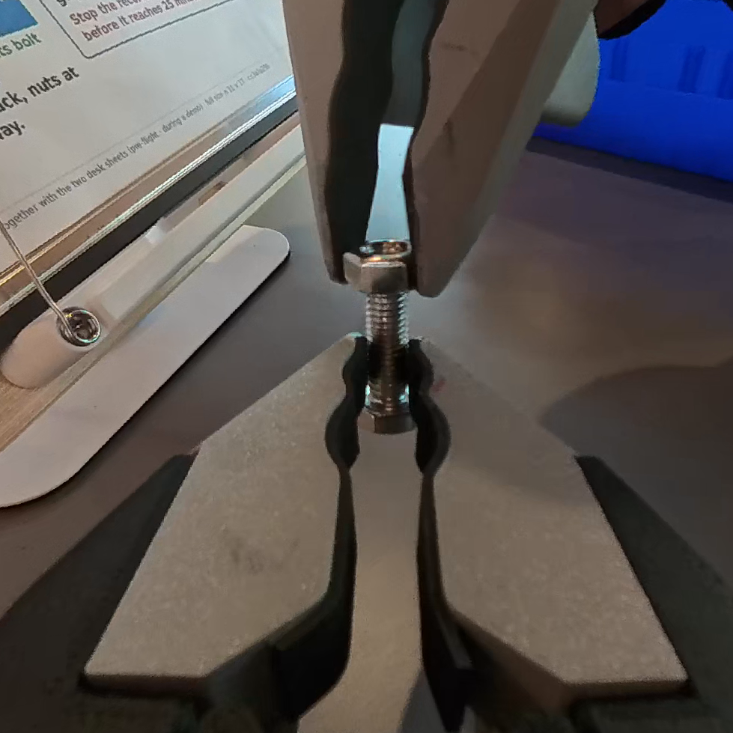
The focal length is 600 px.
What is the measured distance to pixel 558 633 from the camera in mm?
66

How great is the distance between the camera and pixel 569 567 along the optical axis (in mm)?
74

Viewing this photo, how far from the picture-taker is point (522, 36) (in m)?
0.106

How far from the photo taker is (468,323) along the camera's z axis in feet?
1.010

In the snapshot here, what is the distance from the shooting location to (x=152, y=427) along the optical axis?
0.275 meters

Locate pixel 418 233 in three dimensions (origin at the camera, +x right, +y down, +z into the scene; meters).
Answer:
(0.011, -0.026, 0.121)

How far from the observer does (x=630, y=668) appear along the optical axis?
0.204 feet

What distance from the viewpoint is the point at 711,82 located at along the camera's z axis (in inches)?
13.96

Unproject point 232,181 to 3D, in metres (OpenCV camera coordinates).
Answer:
(-0.049, -0.068, 0.232)

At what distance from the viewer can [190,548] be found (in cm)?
7.9

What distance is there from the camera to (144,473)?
0.256 meters
